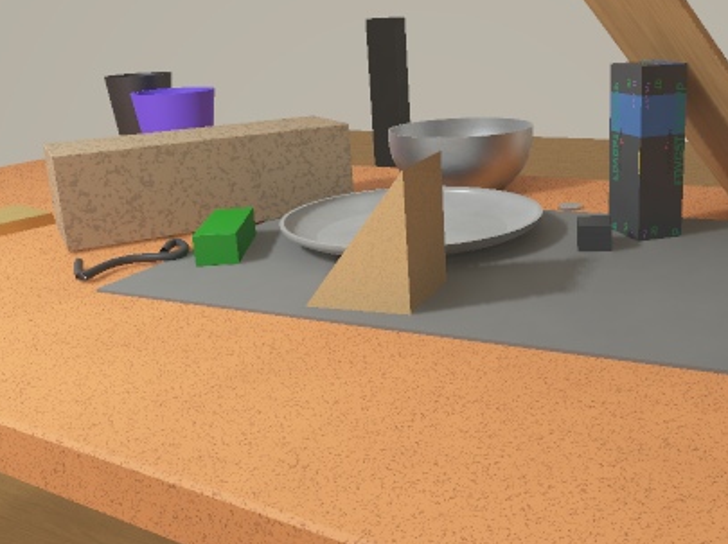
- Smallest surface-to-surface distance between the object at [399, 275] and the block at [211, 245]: 8.1 cm
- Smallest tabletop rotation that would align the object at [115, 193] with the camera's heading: 67°
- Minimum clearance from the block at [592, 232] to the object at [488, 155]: 14.4 cm
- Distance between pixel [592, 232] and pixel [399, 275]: 15.2 cm
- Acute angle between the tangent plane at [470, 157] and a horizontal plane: 80°
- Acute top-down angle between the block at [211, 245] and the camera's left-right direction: 89°
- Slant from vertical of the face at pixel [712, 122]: 39°
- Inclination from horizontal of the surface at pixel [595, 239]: 90°
